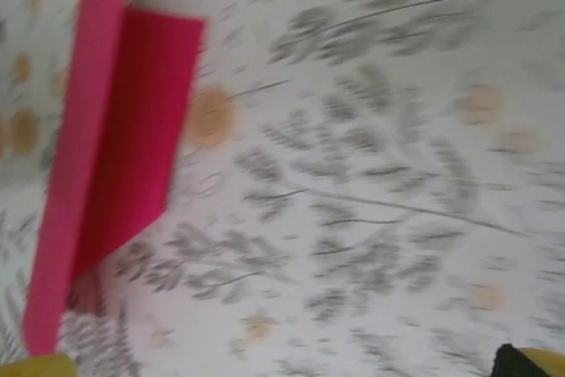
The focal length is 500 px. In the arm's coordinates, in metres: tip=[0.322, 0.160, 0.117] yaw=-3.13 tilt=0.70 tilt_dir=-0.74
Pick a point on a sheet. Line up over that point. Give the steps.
Sheet: at (131, 132)
Spot straight below the gripper: (437, 283)
Gap right in the picture ≈ -0.150 m
Gap up in the picture ≈ 0.066 m
Picture right, in the arm's axes = (cos(yaw), sin(yaw)) = (cos(-3.13), sin(-3.13)) = (-1.000, -0.012)
Picture up, in the arm's axes = (-sin(yaw), cos(yaw)) = (0.012, -1.000)
Move = gap right × picture right + gap up × picture up = -0.150 × (-1.000, -0.012) + 0.066 × (0.012, -1.000) = (0.151, -0.064) m
Target = tip + move = (0.322, 0.160) + (0.151, -0.064) = (0.473, 0.096) m
Length of the move = √(0.151² + (-0.064)²) = 0.164 m
Lined up before the move (within 0.02 m)? 0.164 ≥ 0.02, so no
